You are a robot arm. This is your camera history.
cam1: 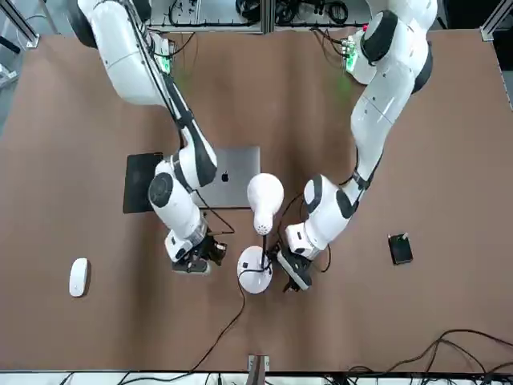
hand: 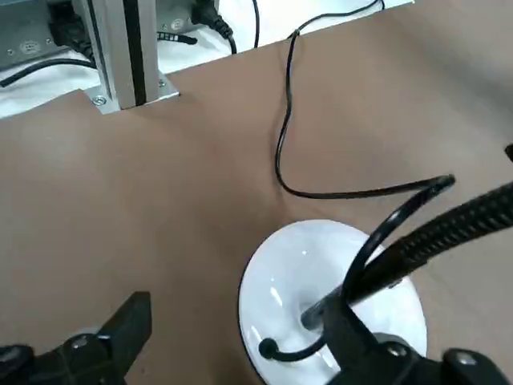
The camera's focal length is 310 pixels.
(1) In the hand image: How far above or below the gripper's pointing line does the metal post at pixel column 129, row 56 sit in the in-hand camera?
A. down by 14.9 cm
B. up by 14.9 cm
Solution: B. up by 14.9 cm
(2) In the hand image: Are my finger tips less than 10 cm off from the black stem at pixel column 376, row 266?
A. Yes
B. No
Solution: A. Yes
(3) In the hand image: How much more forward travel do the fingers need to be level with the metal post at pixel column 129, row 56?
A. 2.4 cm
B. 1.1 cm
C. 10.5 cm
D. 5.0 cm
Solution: C. 10.5 cm
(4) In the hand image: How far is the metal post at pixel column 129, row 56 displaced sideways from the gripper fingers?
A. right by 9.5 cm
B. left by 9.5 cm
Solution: B. left by 9.5 cm
